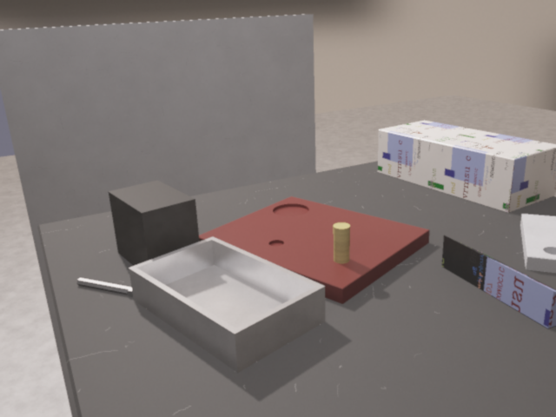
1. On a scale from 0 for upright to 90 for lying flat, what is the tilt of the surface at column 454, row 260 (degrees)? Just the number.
0
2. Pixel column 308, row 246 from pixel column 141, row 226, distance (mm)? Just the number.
139
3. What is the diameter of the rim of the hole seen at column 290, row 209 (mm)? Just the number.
37
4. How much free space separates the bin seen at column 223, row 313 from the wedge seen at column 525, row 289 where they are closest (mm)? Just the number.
123
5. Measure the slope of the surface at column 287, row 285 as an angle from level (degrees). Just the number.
90
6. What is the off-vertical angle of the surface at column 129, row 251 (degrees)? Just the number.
0
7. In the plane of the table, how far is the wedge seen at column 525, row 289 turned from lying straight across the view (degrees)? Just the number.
66
